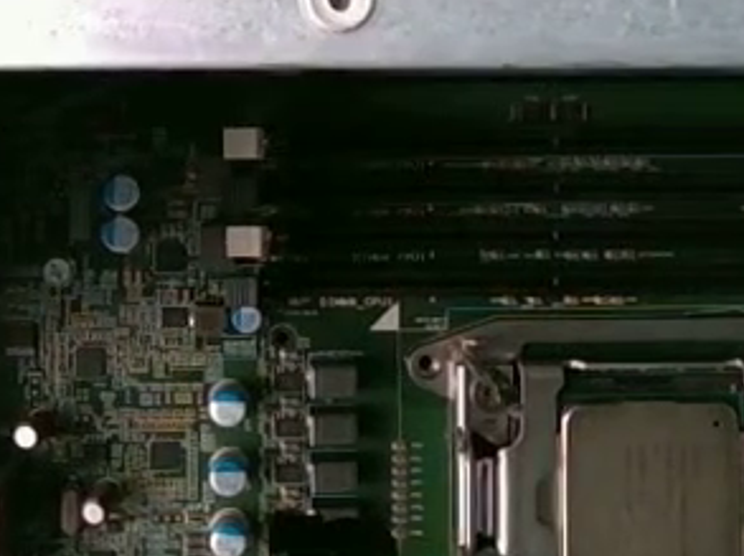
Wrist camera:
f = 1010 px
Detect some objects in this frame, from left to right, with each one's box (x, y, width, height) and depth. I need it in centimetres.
1. blue capacitor: [99, 216, 43, 38]; 21.5 cm
2. blue capacitor: [102, 173, 40, 40]; 21.6 cm
3. blue capacitor: [206, 447, 45, 51]; 21.4 cm
4. blue capacitor: [206, 378, 43, 51]; 21.4 cm

